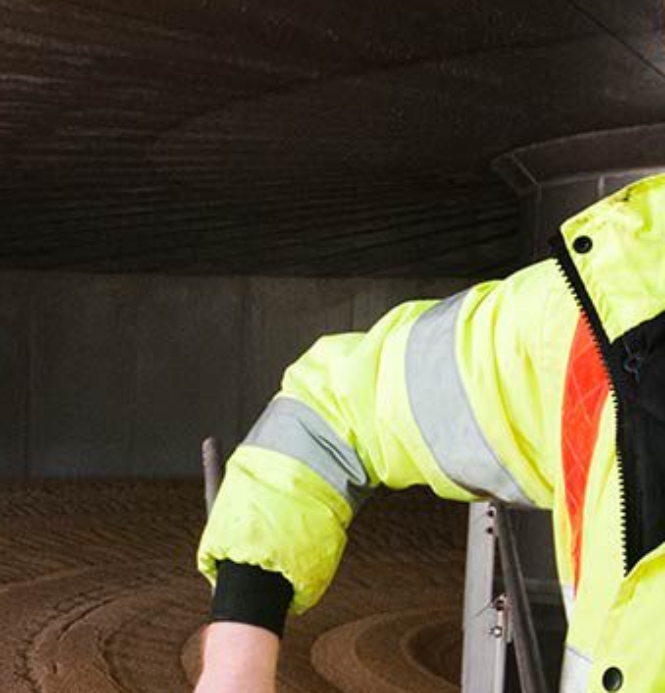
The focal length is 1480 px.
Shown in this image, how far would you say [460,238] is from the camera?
13.3 metres

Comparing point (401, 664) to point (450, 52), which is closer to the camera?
point (450, 52)

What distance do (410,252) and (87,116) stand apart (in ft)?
24.2

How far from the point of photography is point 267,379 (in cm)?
1580

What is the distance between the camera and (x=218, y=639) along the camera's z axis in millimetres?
1616

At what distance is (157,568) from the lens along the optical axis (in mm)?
9498

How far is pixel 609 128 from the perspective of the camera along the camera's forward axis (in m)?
7.50

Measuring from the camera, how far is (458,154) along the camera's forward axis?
852cm

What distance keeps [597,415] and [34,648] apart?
6048 mm

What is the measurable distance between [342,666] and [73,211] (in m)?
4.89

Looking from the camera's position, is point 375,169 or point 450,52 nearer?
point 450,52

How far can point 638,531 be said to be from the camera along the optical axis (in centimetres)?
123

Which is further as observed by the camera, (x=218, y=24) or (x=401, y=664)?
(x=401, y=664)

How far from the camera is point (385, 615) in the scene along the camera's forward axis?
809 cm

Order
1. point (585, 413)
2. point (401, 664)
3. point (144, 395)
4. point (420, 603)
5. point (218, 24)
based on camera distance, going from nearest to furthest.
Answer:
1. point (585, 413)
2. point (218, 24)
3. point (401, 664)
4. point (420, 603)
5. point (144, 395)

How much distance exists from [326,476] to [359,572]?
8016 mm

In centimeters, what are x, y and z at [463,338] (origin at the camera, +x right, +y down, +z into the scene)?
(14, -1, 157)

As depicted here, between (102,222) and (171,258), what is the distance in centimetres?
244

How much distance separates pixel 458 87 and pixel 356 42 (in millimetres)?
1000

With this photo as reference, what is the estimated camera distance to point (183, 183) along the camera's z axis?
962cm

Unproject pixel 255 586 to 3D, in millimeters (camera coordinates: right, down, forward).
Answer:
(-85, 265, 1631)

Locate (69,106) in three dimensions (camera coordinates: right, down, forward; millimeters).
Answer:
(-1200, -1082, 6972)

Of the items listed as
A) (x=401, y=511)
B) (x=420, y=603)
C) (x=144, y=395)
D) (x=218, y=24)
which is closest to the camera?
(x=218, y=24)
